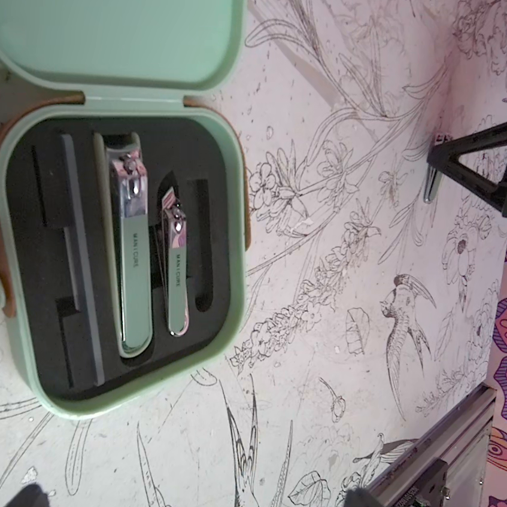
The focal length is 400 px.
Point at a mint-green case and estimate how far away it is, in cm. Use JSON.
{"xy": [108, 13], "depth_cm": 13.9}
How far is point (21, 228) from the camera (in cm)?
13.5
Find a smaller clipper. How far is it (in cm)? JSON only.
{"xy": [172, 235], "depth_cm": 16.9}
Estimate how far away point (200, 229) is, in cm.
18.3
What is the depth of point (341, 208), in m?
0.27
